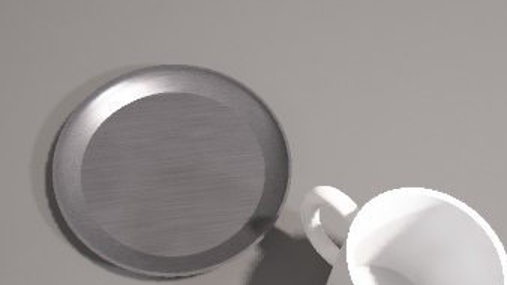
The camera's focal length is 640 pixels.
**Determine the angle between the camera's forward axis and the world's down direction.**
31°

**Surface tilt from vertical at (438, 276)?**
2°

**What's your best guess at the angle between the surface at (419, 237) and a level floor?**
88°

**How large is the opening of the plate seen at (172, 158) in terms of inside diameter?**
14.8 cm

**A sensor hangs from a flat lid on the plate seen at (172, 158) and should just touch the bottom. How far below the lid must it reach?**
1.1 cm

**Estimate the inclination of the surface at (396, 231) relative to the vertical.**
2°

